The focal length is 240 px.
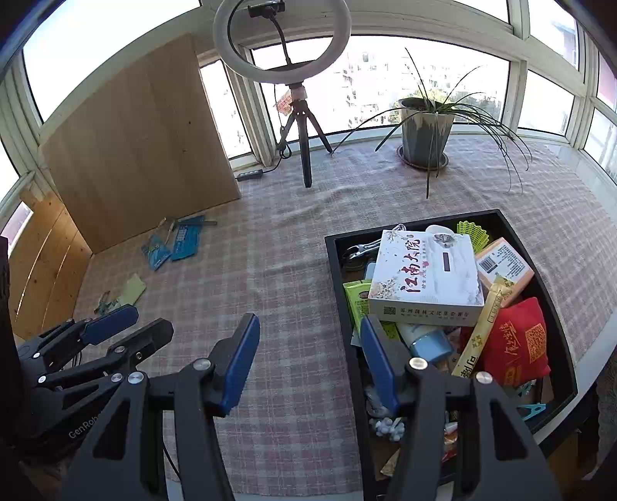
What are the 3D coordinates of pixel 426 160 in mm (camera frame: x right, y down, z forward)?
(267, -219, 464)

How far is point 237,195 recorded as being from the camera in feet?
1.681

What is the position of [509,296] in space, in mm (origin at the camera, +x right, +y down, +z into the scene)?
(256, 51, 220)

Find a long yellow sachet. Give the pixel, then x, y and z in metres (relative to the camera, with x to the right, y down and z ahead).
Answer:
(482, 332), at (0.171, 0.074, 0.180)

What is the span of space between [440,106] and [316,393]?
0.588m

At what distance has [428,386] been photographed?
0.062 m

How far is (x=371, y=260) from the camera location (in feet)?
1.082

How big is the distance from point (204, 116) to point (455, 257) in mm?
497

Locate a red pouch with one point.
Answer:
(516, 343)

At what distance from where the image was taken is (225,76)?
0.415 meters

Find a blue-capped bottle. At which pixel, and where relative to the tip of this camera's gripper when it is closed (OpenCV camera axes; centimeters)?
[428,343], offset (12.0, 5.2, 7.9)

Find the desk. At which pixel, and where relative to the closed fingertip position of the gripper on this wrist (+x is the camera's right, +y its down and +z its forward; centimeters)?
(292,247), offset (-2.9, -5.3, 27.6)

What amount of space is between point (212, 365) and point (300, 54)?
49.2 cm

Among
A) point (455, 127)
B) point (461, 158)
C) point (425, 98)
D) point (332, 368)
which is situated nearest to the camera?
point (332, 368)

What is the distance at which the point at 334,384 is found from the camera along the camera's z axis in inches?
10.36

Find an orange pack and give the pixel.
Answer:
[503,268]

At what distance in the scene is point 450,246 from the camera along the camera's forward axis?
24.9 centimetres

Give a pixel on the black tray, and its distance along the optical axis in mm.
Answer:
(333,270), 307 mm

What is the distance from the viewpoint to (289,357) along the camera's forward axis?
29.5 centimetres

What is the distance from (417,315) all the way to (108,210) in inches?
28.17

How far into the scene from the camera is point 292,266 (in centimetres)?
38.1

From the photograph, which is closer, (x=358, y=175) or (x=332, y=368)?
(x=332, y=368)

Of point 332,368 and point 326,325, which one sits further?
point 326,325
